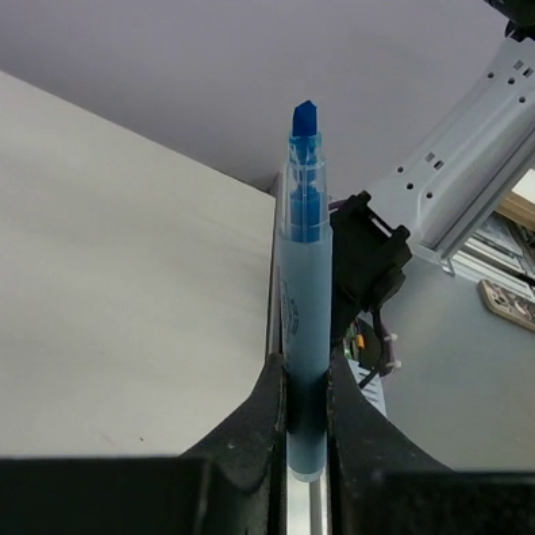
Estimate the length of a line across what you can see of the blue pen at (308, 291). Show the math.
Physical span ≈ 1.1 cm
Edge pixels: (281, 291), (331, 291)
Span in pixels = 331 − 281 = 50 px
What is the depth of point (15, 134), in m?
0.543
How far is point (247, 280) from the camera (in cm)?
57.0
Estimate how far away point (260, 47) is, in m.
0.663
